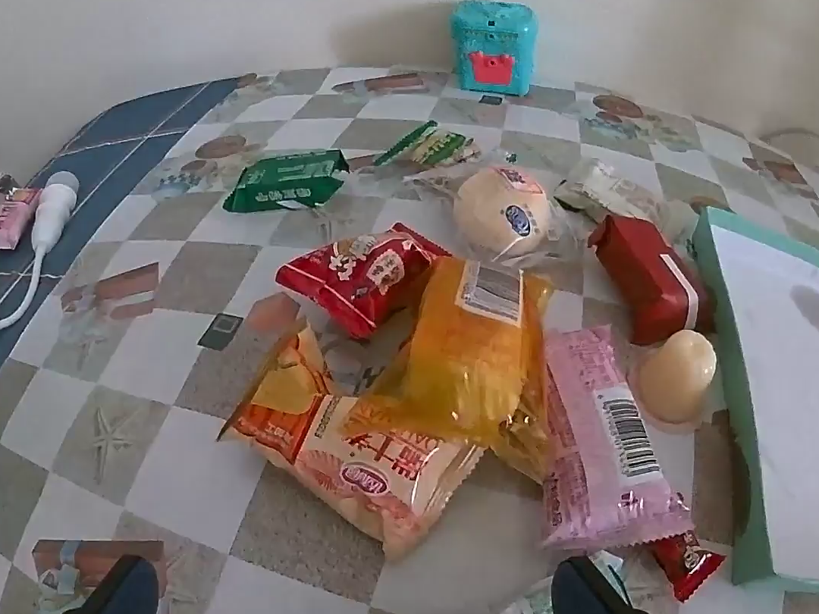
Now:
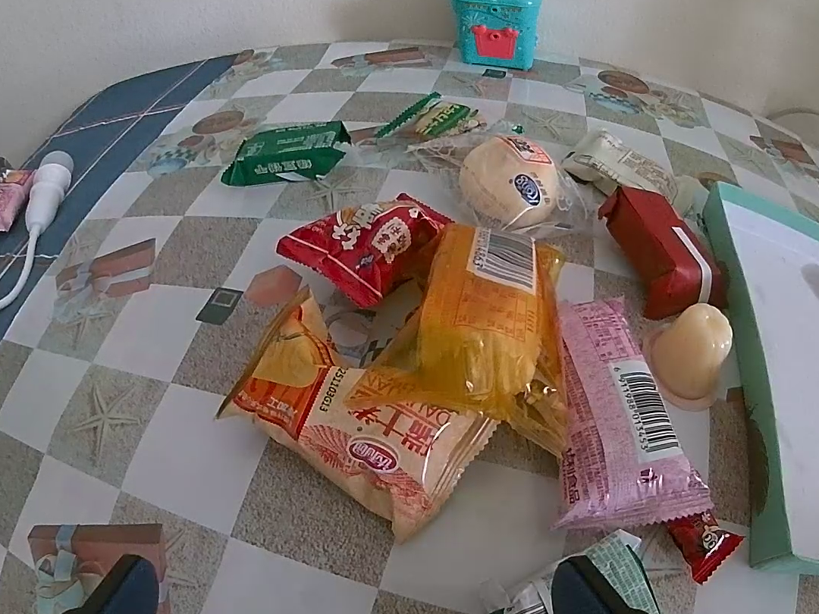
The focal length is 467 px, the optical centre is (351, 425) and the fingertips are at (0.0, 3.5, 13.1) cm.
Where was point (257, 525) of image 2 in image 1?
[254, 545]
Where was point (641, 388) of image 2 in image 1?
[624, 415]
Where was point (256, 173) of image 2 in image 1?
[257, 201]
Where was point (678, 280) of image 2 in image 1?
[664, 306]
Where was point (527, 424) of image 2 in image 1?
[509, 452]
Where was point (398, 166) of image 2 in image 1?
[395, 195]
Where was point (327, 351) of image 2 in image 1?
[323, 380]
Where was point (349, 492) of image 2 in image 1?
[342, 514]
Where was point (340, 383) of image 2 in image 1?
[334, 410]
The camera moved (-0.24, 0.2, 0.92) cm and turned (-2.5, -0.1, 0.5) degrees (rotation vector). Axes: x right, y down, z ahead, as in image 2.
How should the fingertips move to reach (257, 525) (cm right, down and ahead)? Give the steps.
Same point in image 1: (254, 545)
Lens distortion: small
Without the rotation = (254, 545) rotated by (2.5, 0.1, -0.5) degrees = (257, 524)
Shift in y = 524 - 525 = -1 px, too small to triangulate
Depth ~ 19.2 cm
Right of the camera ~ -4.0 cm
Down from the camera ~ 4.2 cm
From the fingertips = (right, down, depth) - fingertips = (-4.0, 4.2, 19.2) - (0.0, 3.5, 13.1) = (-4.0, 0.7, 6.1) cm
Between the fingers? no
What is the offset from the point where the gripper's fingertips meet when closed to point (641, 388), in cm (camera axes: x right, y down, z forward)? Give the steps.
Same point in image 1: (624, 415)
Lens distortion: too large to triangulate
Depth ~ 14.9 cm
Right of the camera ~ 10.8 cm
Down from the camera ~ -1.4 cm
From the fingertips = (right, down, depth) - fingertips = (10.8, -1.4, 14.9) - (0.0, 3.5, 13.1) = (10.8, -4.9, 1.8) cm
Between the fingers? no
